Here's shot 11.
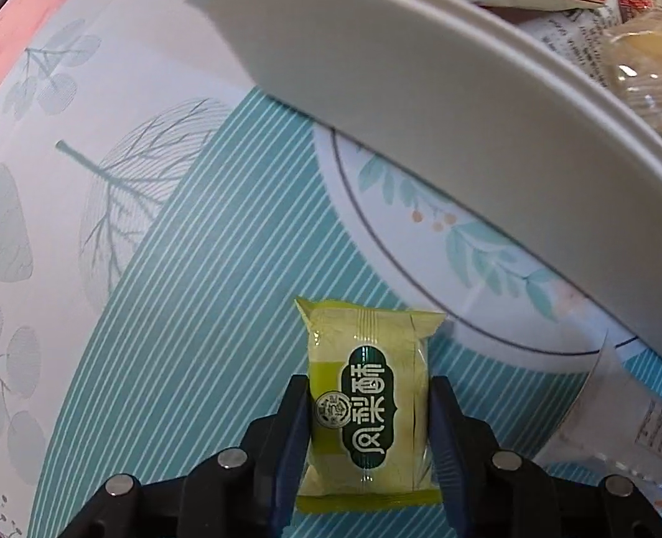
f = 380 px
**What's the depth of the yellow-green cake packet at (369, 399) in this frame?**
4.0 inches.

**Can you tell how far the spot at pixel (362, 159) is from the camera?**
5.0 inches.

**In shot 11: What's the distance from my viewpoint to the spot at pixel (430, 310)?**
4.7 inches.

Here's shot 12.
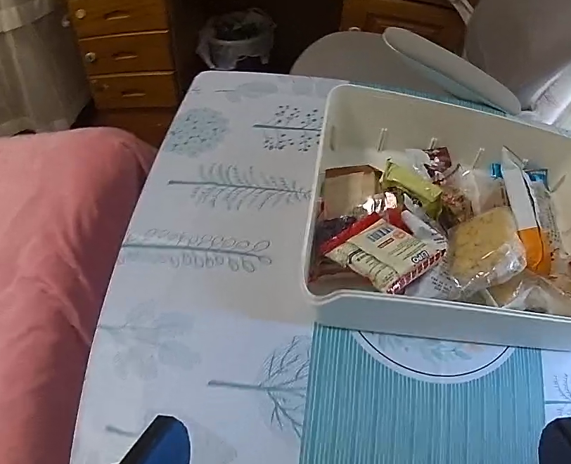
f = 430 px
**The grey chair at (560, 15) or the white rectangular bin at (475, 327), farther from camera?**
The grey chair.

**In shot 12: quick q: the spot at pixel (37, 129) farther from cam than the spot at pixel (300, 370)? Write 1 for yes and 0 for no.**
1

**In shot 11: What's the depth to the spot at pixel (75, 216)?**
5.4 inches.

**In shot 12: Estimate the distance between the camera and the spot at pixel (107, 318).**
15.4 inches.

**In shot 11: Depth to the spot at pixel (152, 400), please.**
4.8 inches.

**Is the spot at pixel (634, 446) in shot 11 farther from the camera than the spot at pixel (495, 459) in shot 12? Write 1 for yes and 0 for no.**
0

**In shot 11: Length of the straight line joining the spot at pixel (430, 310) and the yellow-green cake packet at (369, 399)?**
1.4 inches.

